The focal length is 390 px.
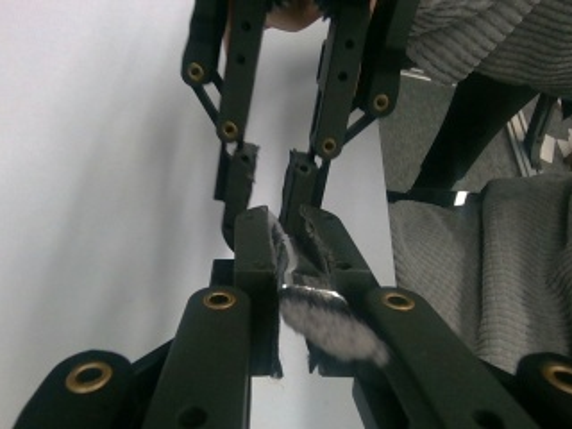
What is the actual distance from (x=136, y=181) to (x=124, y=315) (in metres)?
0.081

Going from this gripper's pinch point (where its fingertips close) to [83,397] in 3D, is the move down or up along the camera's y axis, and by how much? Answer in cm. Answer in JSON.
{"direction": "down", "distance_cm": 1.8}

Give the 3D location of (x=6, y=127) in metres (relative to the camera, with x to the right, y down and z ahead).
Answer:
(-0.173, -0.054, 0.224)

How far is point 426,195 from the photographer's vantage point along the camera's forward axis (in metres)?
0.519

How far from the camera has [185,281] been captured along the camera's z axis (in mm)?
208

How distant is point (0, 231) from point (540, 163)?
1201mm

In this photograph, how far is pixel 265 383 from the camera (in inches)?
7.63

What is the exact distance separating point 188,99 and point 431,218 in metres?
0.255

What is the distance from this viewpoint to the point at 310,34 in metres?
0.328

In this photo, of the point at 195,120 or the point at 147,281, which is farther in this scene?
the point at 195,120

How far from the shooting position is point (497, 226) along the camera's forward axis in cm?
35.9

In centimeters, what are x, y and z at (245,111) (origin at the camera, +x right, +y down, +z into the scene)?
(-1.2, -3.0, 11.4)

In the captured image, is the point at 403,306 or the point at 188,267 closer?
the point at 403,306

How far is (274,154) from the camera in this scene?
263mm

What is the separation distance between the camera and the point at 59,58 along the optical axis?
0.847ft

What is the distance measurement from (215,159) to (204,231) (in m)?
0.052

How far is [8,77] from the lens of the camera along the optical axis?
0.241m

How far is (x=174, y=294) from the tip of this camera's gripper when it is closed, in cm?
11.3

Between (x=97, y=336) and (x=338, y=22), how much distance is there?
0.175 meters

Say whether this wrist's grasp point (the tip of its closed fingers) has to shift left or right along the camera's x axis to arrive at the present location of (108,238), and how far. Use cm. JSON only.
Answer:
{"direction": "left", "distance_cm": 9.9}

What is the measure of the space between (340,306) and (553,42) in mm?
283

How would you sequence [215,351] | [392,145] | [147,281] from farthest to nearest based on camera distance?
[392,145]
[147,281]
[215,351]

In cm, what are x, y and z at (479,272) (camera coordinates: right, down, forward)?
(16.5, 5.0, 34.8)

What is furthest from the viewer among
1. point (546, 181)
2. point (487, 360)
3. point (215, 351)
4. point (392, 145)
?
point (392, 145)

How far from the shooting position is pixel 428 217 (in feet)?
1.281

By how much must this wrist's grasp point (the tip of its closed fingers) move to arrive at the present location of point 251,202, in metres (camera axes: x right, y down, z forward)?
(-0.021, -0.015, 0.128)

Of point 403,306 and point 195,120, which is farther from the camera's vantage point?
point 195,120
